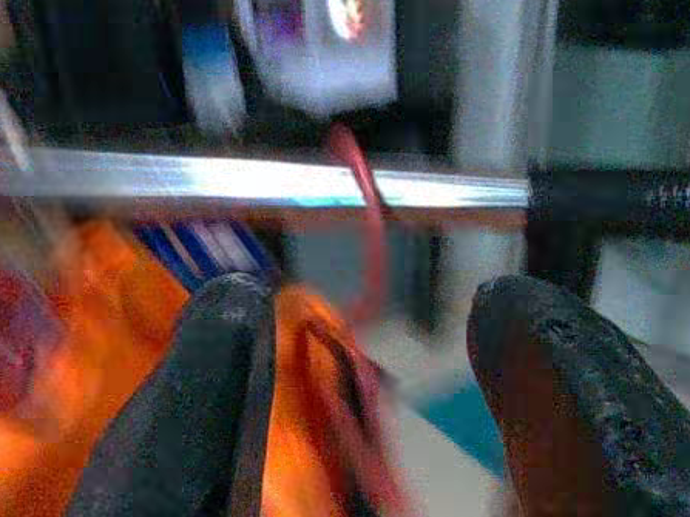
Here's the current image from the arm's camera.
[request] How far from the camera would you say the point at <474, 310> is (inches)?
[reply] 4.1 in
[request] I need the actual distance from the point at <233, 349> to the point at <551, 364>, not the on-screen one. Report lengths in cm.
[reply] 3.7 cm
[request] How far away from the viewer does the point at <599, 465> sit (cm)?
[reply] 6.3 cm
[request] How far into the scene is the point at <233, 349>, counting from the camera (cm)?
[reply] 7.4 cm
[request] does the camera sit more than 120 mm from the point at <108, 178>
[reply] yes
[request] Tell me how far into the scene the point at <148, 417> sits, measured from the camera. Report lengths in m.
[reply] 0.065 m
